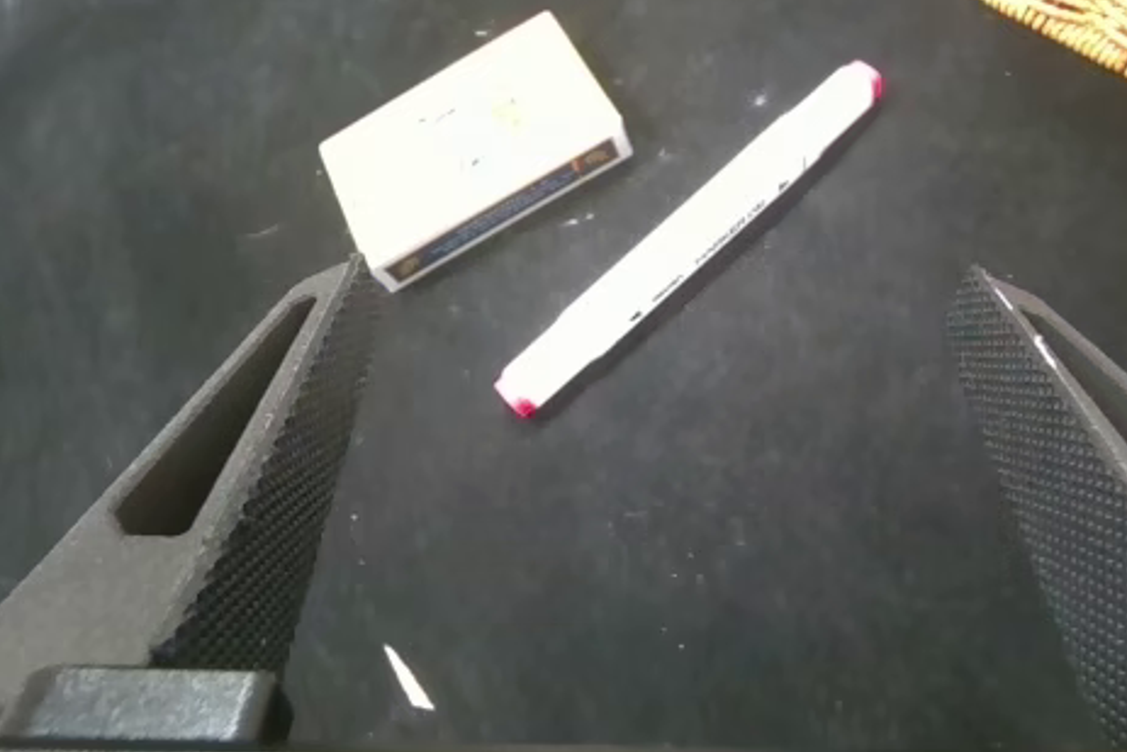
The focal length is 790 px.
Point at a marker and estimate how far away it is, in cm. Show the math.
Location: (682, 237)
Edges: (507, 402), (874, 71)
Apparent size = sqrt((874 - 507)^2 + (402 - 71)^2) = 494 px
Physical size: about 15.0 cm
Distance from the camera = focal length * physical size / apparent size = 790 * 15.0 / 494 = 24.0 cm
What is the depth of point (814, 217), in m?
0.239
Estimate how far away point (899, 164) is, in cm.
23.9
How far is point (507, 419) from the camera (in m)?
0.240
